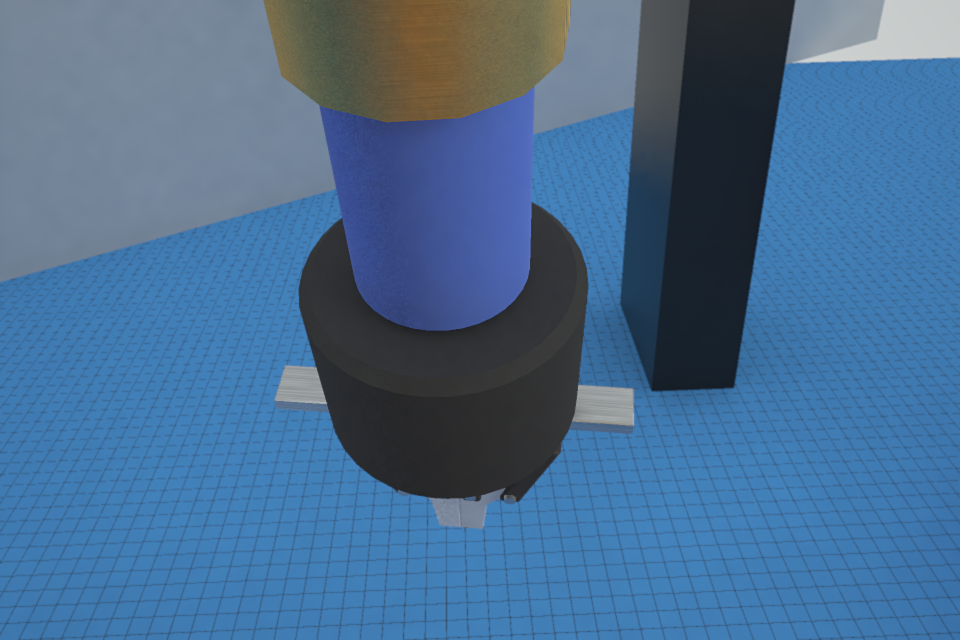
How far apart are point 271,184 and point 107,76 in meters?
0.593

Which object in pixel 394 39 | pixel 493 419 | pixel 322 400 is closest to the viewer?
pixel 394 39

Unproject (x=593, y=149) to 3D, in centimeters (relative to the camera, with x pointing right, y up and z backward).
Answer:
(42.3, 63.5, -319.5)

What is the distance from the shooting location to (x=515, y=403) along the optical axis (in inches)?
9.13

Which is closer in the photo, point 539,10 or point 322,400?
point 539,10

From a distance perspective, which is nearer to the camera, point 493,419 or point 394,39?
point 394,39

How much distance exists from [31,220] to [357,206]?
98.36 inches

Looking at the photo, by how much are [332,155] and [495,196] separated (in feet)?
0.128

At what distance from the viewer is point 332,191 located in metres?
2.901

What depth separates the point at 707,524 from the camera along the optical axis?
152.6 centimetres

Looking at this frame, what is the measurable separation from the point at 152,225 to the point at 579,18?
68.88 inches

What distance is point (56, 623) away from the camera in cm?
137.2

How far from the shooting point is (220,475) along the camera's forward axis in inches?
65.73

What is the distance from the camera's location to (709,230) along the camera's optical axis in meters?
1.674

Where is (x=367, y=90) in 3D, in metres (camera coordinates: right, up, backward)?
(-0.021, 0.043, -0.162)

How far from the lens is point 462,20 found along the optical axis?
0.151 metres

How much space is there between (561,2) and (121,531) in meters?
1.592

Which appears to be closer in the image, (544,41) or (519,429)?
(544,41)

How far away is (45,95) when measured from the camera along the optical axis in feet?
7.440

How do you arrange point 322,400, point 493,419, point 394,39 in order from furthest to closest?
point 322,400
point 493,419
point 394,39

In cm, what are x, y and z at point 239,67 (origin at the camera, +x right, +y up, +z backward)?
(-71.5, 75.1, -255.0)

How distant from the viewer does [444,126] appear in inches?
6.95
